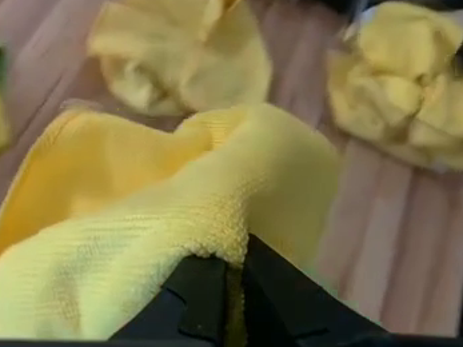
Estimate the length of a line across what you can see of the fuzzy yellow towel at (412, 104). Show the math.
Real size ≈ 15.7 cm
Edge pixels: (389, 151), (453, 22)
Size in pixels = √((453 − 389)² + (151 − 22)²) = 144 px
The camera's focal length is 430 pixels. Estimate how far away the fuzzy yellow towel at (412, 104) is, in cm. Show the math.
Depth = focal length × real size / size in pixels = 430 × 15.7 / 144 = 46.9 cm
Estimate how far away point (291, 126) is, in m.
0.120
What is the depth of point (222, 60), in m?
0.460
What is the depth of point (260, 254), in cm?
9.2
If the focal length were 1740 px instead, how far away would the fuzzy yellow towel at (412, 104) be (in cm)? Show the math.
Depth = focal length × real size / size in pixels = 1740 × 15.7 / 144 = 189.7 cm
